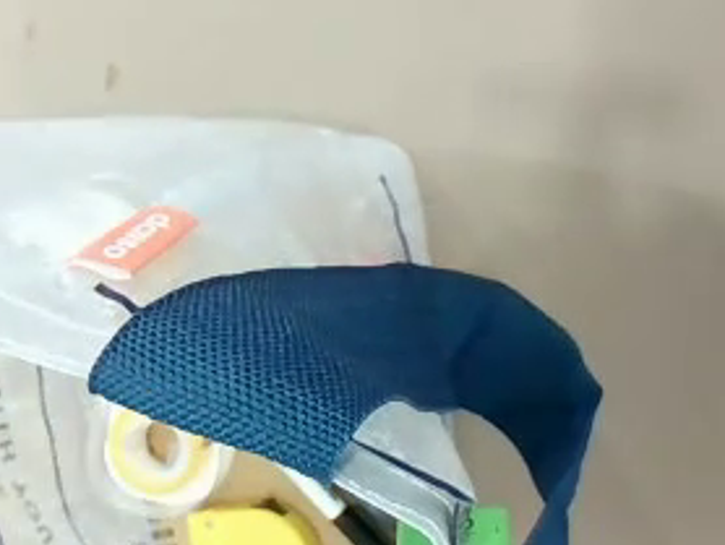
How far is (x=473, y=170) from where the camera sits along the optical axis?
309mm

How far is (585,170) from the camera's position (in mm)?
297

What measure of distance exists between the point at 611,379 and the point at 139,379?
202 mm

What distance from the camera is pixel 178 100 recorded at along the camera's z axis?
343mm

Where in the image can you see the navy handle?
(332, 363)

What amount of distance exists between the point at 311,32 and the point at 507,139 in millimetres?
79

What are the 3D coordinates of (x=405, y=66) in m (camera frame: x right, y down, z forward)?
(0.015, -0.070, 0.317)

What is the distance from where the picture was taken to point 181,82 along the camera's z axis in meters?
0.34

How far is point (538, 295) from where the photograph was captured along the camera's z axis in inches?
11.89

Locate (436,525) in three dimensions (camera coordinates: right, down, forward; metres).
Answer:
(0.010, 0.034, 0.124)

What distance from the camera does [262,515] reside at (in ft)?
0.96

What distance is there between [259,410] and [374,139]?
0.20m

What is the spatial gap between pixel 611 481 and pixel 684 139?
4.36 inches

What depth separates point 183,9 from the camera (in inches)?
13.49

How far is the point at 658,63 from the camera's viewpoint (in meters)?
0.29
